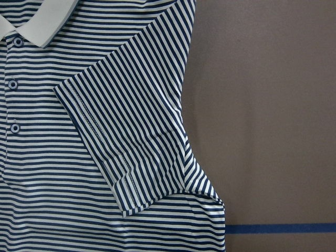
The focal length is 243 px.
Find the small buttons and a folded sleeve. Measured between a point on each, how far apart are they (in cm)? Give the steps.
Small buttons: at (15, 84), depth ≈ 28.0 cm
Folded sleeve: at (131, 121), depth ≈ 26.6 cm
Offset across the image ≈ 14.3 cm
Depth offset = 28.0 - 26.6 = 1.4 cm
Total distance = √(offset across the image² + depth offset²) = √(14.3² + 1.4²) = 14.4 cm
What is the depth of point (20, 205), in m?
0.271
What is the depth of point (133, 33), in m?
0.271
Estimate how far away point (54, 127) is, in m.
0.274
